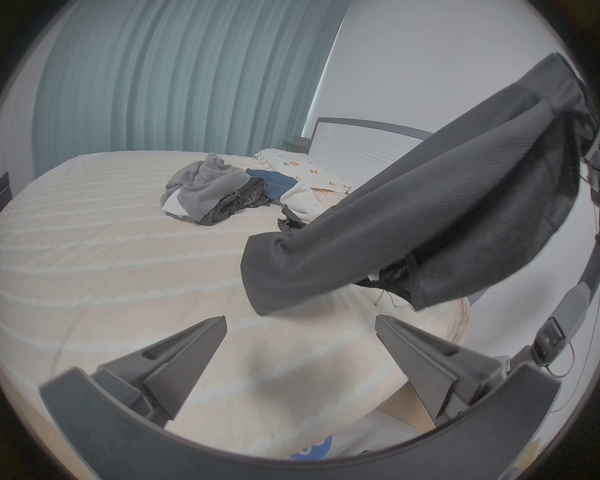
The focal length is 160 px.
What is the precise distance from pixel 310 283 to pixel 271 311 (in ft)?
0.312

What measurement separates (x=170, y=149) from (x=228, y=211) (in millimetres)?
1389

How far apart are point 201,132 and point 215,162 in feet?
4.041

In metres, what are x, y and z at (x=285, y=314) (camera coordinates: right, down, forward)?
(-0.021, 0.116, 0.237)

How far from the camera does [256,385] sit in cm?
14.5

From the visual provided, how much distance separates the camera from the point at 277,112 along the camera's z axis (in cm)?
131.2

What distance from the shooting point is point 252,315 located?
0.725 feet

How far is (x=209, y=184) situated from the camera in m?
0.345

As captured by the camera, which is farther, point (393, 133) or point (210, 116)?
point (210, 116)

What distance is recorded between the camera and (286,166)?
775mm

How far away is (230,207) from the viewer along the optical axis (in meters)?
0.418

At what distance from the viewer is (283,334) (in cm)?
21.0

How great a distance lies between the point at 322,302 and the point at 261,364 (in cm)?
14.5

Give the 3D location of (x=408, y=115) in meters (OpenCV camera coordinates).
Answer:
(0.490, -0.555, 0.528)

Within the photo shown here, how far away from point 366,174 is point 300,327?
0.801 metres

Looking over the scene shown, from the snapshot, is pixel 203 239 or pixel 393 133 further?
pixel 393 133

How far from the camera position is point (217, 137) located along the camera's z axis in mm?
1214

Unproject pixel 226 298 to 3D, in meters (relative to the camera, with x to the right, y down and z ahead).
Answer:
(-0.113, 0.091, 0.229)

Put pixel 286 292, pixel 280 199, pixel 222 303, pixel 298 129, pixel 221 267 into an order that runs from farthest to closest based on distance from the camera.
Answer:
pixel 298 129 > pixel 280 199 > pixel 221 267 > pixel 222 303 > pixel 286 292

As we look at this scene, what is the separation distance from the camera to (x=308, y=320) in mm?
239

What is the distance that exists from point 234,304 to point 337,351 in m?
0.168

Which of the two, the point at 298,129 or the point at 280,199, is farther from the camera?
the point at 298,129

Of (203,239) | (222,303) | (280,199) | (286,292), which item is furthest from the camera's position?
(280,199)
